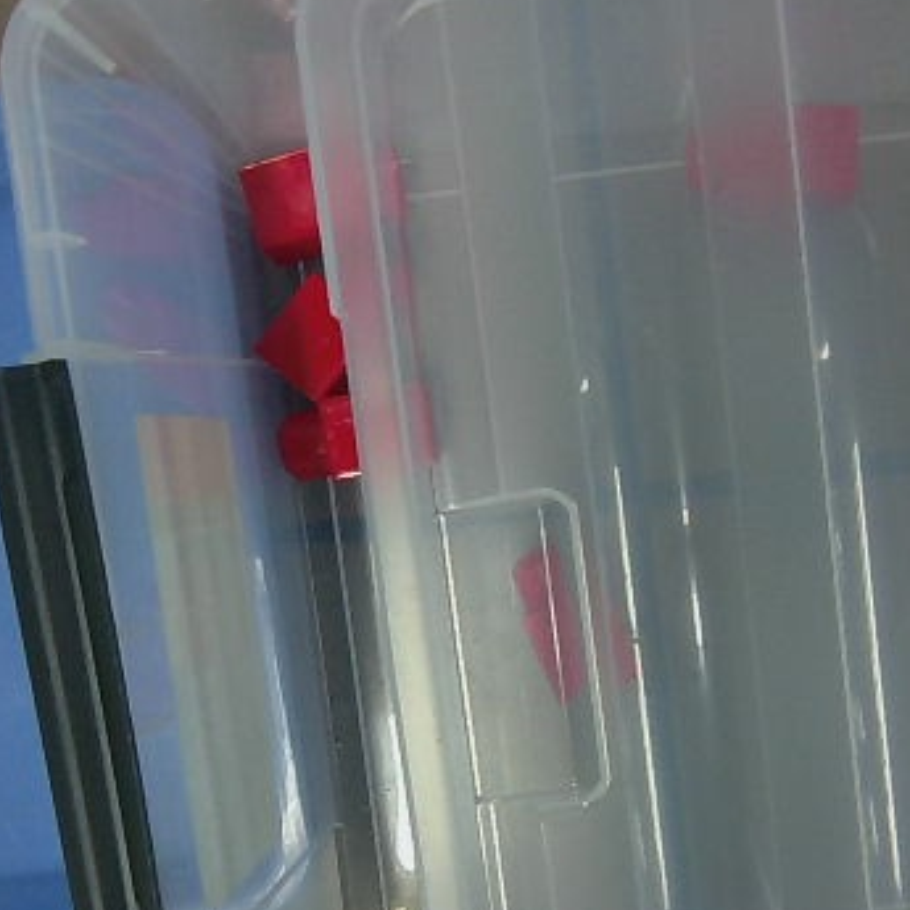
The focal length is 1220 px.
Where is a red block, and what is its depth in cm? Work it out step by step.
Location: (278, 188)
Edges: (273, 159), (288, 261)
Size in the image = √((288 − 273)² + (261 − 159)²) = 103 px
Real size ≈ 3.6 cm
Depth = focal length × real size / size in the image = 1220 × 3.6 / 103 = 42.6 cm
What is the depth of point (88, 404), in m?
0.317
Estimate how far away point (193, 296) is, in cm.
40.4
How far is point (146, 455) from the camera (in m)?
0.349
